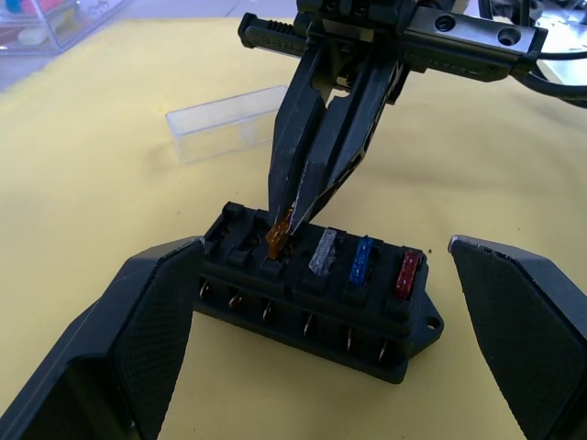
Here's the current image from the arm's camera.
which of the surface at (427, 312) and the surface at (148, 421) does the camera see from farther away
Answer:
the surface at (427, 312)
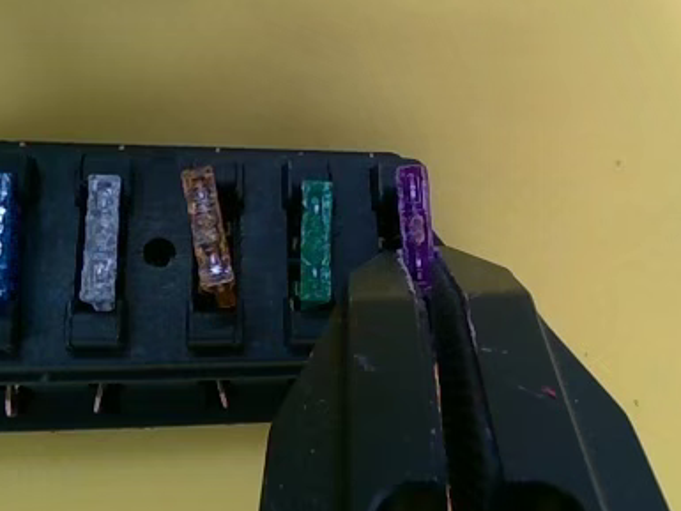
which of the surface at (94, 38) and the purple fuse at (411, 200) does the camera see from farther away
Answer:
the surface at (94, 38)
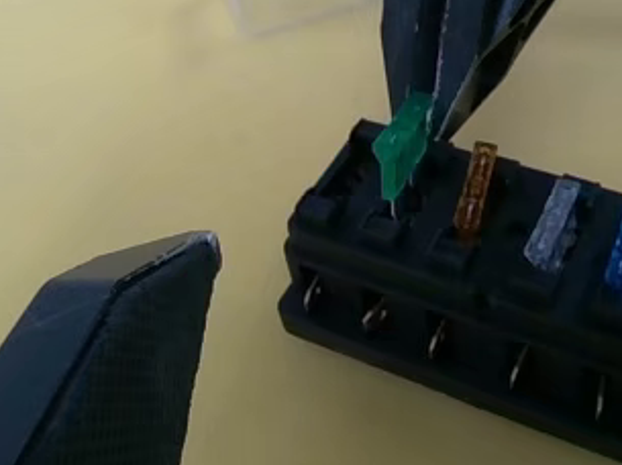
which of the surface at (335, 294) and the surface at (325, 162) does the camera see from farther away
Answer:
the surface at (325, 162)
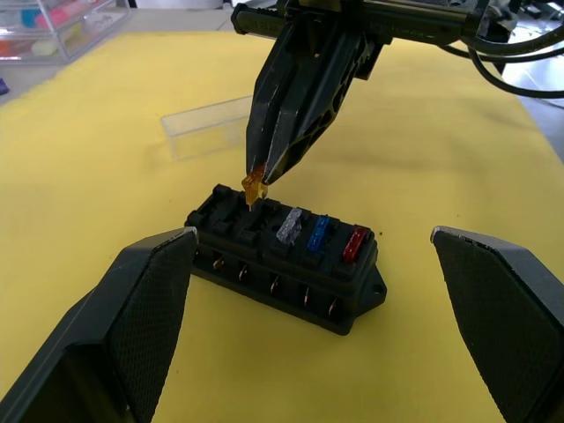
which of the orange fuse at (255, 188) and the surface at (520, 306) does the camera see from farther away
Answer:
the orange fuse at (255, 188)
